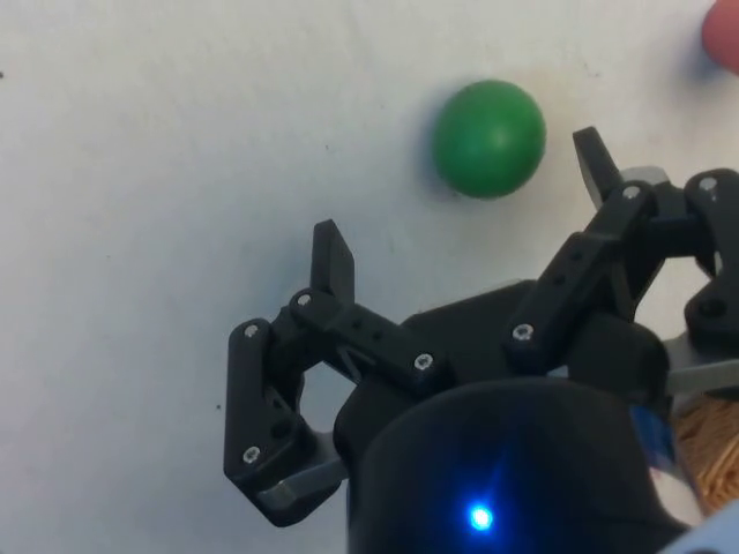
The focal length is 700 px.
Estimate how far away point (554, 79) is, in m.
0.281
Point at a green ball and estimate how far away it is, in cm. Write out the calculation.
Location: (491, 127)
Edges: (489, 81), (489, 196)
Size in the image = 196 - 81 = 115 px
Physical size ≈ 4.2 cm
Depth = focal length * physical size / size in the image = 700 * 4.2 / 115 = 25.6 cm
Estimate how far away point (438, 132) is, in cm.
26.7
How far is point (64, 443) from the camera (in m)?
0.384
